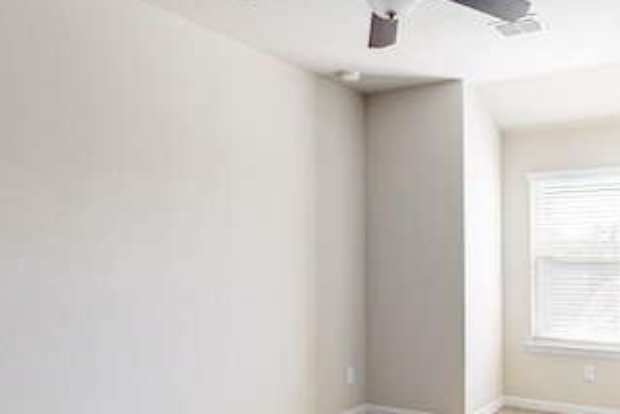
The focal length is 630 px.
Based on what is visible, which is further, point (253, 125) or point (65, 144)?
point (253, 125)

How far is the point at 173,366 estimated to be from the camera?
3511 mm

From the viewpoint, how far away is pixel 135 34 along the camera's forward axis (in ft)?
11.2

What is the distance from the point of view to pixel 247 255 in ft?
13.3

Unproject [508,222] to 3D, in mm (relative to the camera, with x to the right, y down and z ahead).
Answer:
(1722, 136, 5251)

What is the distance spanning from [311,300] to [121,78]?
2.03 m

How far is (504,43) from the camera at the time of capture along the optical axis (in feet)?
12.7

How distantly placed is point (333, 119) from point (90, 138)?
2085 mm

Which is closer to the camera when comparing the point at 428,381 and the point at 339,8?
the point at 339,8

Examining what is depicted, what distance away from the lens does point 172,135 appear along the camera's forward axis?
3.60 meters

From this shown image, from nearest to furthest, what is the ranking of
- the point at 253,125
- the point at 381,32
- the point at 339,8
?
the point at 381,32
the point at 339,8
the point at 253,125

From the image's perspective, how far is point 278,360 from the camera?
4227 mm

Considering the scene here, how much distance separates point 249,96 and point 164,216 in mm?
1049

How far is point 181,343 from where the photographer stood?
357cm

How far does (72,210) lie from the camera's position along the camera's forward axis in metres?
3.10

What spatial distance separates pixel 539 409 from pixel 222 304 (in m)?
2.85

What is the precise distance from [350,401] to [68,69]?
311 cm

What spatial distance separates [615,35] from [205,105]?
247cm

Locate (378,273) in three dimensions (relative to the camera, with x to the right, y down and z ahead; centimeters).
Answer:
(56, 54, 496)

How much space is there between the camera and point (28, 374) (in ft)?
9.41

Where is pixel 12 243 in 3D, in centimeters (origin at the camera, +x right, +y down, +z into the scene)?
(-127, 17, 287)

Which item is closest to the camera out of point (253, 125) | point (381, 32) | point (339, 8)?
point (381, 32)

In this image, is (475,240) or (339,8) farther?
(475,240)
